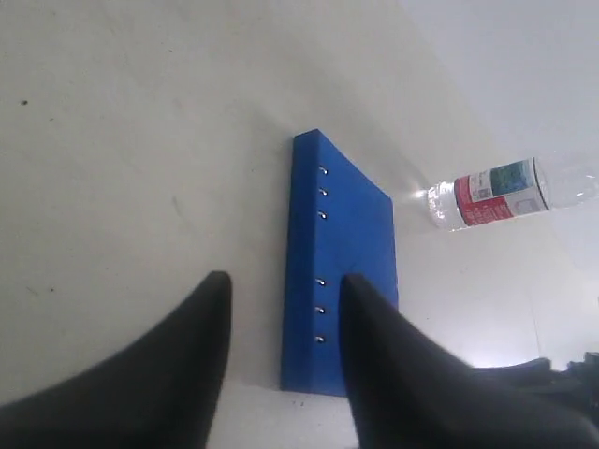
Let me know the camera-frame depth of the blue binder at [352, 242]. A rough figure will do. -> 36 centimetres
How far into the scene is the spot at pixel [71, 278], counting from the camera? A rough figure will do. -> 21 centimetres
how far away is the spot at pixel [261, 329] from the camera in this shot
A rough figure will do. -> 29 centimetres
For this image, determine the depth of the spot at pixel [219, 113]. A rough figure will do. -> 31 centimetres
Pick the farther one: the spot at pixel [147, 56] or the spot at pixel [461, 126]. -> the spot at pixel [461, 126]
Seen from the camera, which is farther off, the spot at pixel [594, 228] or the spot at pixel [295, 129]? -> the spot at pixel [594, 228]
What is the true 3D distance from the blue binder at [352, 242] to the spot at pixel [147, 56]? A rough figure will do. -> 19 centimetres
